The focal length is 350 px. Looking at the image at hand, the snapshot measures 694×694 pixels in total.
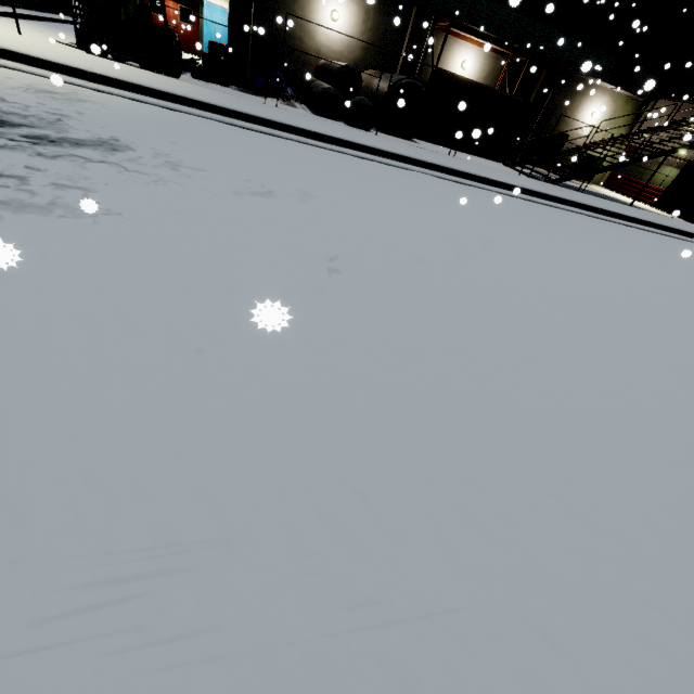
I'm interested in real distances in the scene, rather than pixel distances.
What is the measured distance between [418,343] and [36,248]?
9.33 ft

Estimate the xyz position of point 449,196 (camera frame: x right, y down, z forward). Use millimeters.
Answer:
(2301, -3373, 7793)

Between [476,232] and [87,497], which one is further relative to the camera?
[476,232]

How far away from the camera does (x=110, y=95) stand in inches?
274

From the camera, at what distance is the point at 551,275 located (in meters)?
5.05

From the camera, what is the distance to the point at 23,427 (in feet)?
4.75

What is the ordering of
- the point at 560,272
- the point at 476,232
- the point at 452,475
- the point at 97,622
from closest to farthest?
1. the point at 97,622
2. the point at 452,475
3. the point at 560,272
4. the point at 476,232

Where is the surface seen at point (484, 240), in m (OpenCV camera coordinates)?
(2.24, -1.75, 5.68)

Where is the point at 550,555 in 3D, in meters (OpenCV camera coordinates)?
(0.95, 0.97, 1.62)

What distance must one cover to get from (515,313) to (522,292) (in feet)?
2.36

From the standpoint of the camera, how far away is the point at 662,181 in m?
20.4

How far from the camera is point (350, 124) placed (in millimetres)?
12836

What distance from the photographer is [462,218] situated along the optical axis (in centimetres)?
644

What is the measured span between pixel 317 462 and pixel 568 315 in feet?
12.2

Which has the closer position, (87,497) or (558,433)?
(87,497)

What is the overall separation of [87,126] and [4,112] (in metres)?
0.87

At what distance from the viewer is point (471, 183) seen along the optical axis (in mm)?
9750

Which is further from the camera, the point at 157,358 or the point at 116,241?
the point at 116,241

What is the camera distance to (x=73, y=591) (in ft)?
3.63

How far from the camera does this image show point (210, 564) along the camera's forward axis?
49.4 inches

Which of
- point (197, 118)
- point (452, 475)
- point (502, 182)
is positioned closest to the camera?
point (452, 475)

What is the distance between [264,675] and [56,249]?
286cm

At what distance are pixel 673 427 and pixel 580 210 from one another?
1101cm
